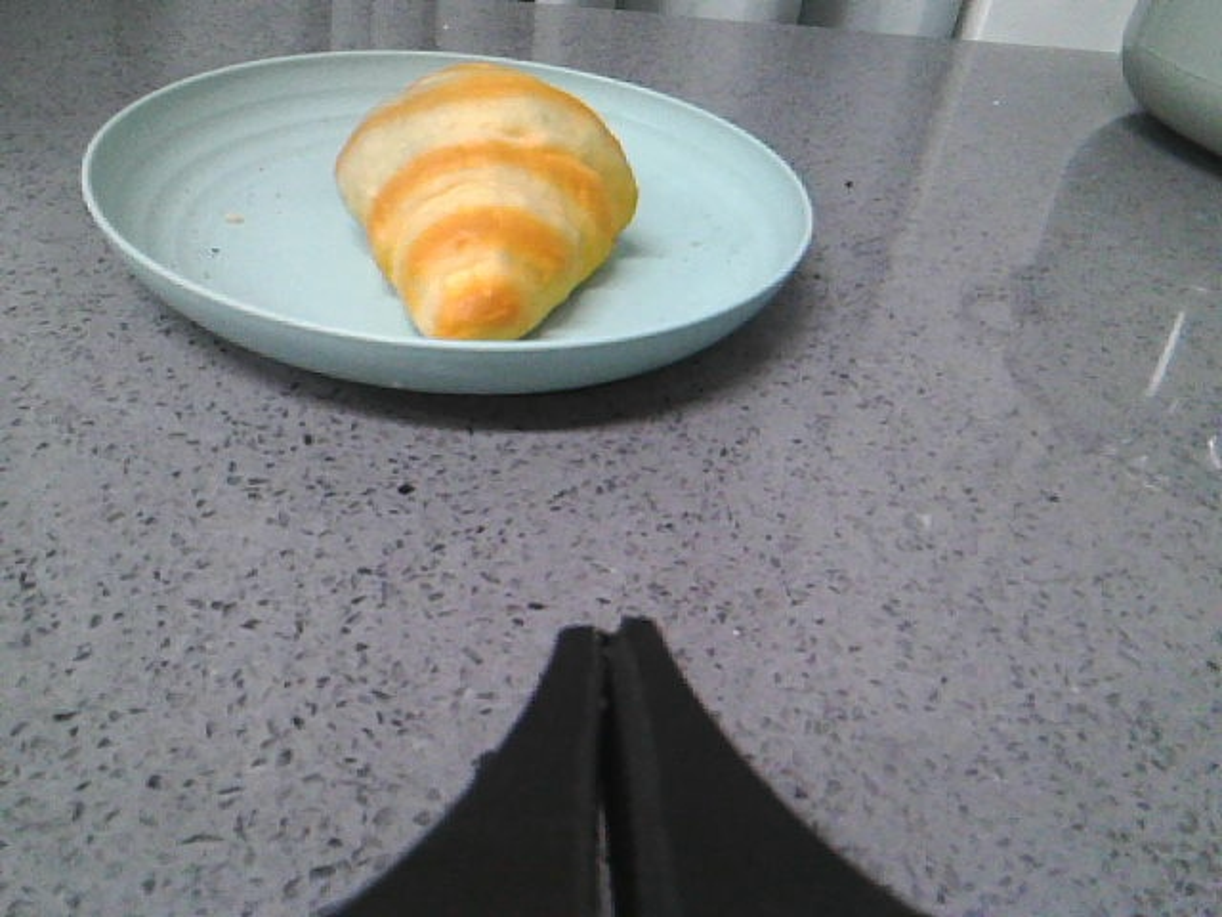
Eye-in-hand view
(1) Say which is more distant from the camera: the pale blue-green plate or the bread.
Solution: The pale blue-green plate, it's more distant.
(2) Does the bread have a width larger than 200 millimeters? (yes/no)
Solution: No.
